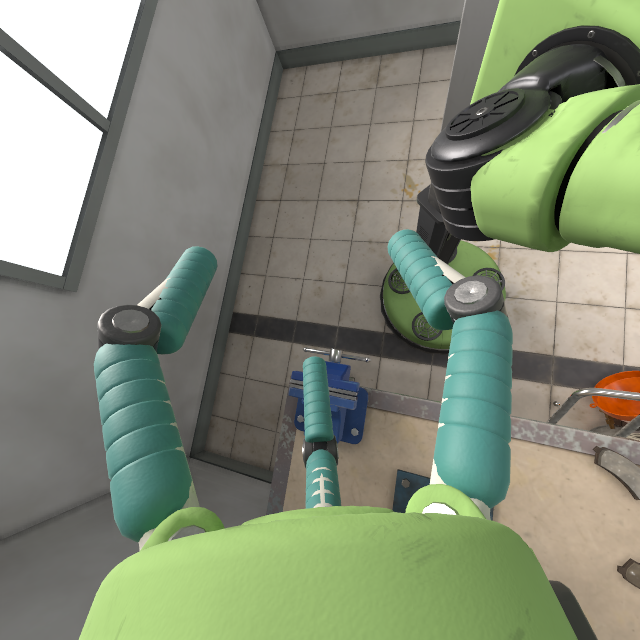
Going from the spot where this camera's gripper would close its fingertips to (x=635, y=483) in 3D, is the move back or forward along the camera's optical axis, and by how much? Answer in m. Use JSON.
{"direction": "forward", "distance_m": 0.369}

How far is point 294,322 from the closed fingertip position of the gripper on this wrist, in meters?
1.586

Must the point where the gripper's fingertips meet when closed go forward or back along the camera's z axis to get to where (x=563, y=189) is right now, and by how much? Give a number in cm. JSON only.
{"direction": "forward", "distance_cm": 4.6}

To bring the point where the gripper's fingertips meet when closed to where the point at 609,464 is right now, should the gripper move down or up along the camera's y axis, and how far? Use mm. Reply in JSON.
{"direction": "down", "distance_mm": 276}

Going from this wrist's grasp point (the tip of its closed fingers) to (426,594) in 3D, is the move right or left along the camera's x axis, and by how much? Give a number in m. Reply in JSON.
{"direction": "right", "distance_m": 0.017}

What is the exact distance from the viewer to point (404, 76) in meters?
1.780

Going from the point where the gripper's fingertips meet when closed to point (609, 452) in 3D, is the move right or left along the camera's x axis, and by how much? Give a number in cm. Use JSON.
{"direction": "right", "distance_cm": 54.6}

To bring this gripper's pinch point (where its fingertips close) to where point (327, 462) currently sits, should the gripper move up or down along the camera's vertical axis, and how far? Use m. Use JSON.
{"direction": "down", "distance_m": 0.070}

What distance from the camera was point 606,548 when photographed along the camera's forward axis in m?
0.506

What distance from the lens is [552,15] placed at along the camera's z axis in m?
0.206

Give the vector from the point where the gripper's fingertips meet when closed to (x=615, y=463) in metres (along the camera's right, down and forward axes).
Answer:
(0.553, 0.273, 0.381)

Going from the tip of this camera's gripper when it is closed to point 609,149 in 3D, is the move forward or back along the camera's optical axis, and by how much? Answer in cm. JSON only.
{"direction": "forward", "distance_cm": 2.2}

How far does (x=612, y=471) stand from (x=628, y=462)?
0.032 metres

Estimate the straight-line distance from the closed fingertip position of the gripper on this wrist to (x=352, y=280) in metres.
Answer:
1.553

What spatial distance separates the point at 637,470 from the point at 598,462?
0.054 m

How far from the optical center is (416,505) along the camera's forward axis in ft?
0.169

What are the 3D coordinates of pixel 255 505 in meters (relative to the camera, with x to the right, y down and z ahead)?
(-0.293, 0.841, 1.251)

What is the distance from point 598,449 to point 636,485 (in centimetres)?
7.1

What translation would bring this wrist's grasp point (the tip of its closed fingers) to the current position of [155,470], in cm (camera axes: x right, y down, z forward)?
(-2.6, 3.7, -7.6)

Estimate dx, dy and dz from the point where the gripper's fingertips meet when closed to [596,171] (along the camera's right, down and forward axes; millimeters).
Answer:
(162, -76, 26)
